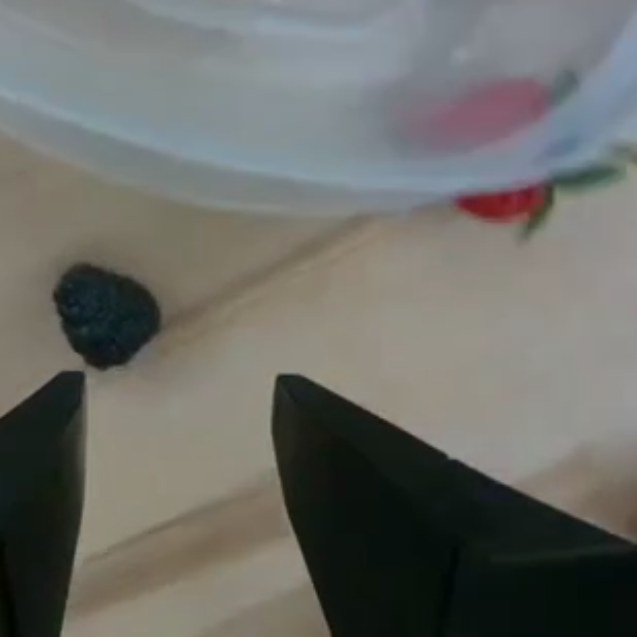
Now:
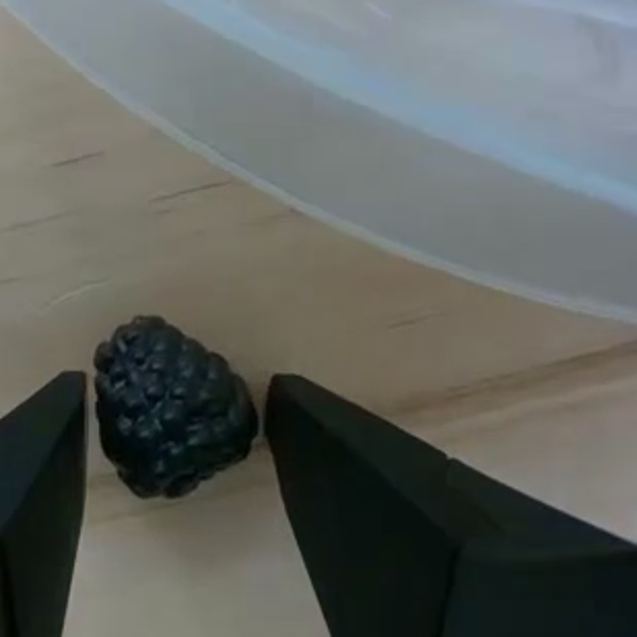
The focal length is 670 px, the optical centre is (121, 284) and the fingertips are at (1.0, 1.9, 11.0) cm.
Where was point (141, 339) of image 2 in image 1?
[81, 280]
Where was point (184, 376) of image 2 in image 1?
[113, 295]
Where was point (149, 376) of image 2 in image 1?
[92, 299]
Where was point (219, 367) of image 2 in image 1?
[131, 285]
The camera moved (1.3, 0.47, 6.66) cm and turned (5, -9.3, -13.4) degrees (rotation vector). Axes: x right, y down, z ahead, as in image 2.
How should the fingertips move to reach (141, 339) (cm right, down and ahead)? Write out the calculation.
Same point in image 1: (81, 280)
Lens distortion: small
Without the rotation = (81, 280) rotated by (-5, 9.3, 13.4) degrees = (184, 342)
Disparity in x = 184 − 141 = 43 px
Pixels from centre = 184 − 121 = 63 px
Depth = (focal length × move right − pixels from centre × move ahead) ÷ disparity = (670 × 1.3 − 63 × 6.66) ÷ 43 = (871 − 419.58) ÷ 43 = 451.42 ÷ 43 = 10.5 cm
Right of the camera = (x − centre x) × depth ÷ focal length = (141 − 121) × 10.5 ÷ 670 = 0.3 cm
Down from the camera = (y − centre y) × depth ÷ focal length = (339 − 284) × 10.5 ÷ 670 = 0.9 cm
Offset = (right, down, depth) − fingertips = (0.3, 0.9, 10.5) − (1.0, 1.9, 11.0) = (-0.7, -1.0, -0.5) cm
If I closed now, would that point be between the fingertips? maybe
